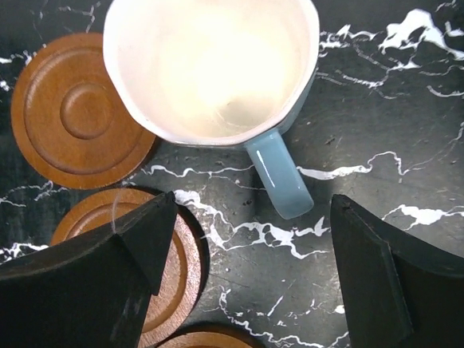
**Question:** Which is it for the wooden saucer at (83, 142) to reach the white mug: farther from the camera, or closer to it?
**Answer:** closer

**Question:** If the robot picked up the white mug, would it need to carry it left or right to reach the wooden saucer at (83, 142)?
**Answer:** left

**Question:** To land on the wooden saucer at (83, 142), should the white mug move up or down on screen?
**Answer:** down

